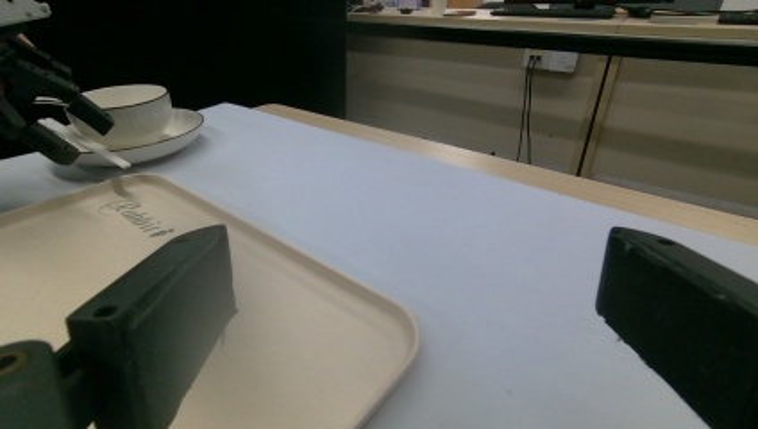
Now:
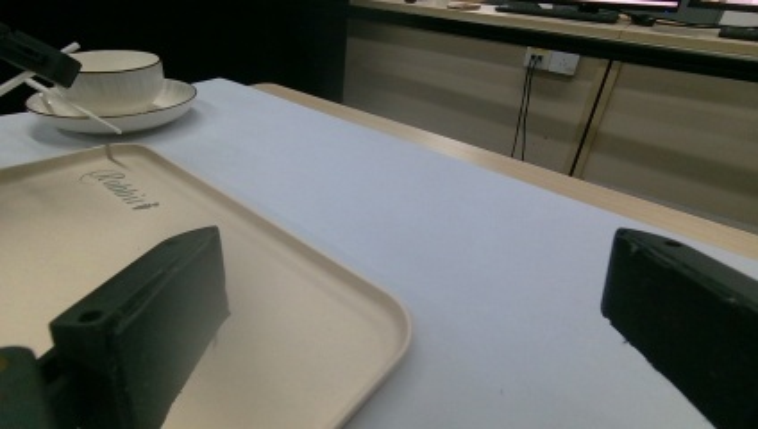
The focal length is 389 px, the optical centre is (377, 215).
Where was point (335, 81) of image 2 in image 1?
[337, 97]
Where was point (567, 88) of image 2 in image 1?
[569, 86]
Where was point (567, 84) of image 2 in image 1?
[568, 82]
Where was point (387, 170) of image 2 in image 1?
[390, 182]
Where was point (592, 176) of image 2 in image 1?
[600, 171]
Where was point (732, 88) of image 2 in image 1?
[737, 73]
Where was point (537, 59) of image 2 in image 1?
[535, 60]
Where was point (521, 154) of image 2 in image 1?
[527, 155]
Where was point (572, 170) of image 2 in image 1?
[580, 167]
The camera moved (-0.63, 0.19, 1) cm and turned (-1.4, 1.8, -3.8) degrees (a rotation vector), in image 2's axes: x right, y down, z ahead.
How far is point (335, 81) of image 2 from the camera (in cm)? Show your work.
Same point in image 1: (337, 97)
Lens distortion: small
Without the rotation = (337, 97) rotated by (1.4, -1.8, 3.8) degrees = (333, 83)
Shift in x = 333 − 335 = -2 px, too small to triangulate
Depth ≈ 144.5 cm
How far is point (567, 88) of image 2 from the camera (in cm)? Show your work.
Same point in image 1: (569, 86)
Lens distortion: small
Without the rotation = (569, 86) rotated by (1.4, -1.8, 3.8) degrees = (564, 90)
Shift in x = 564 − 567 = -3 px, too small to triangulate
Depth ≈ 132.5 cm
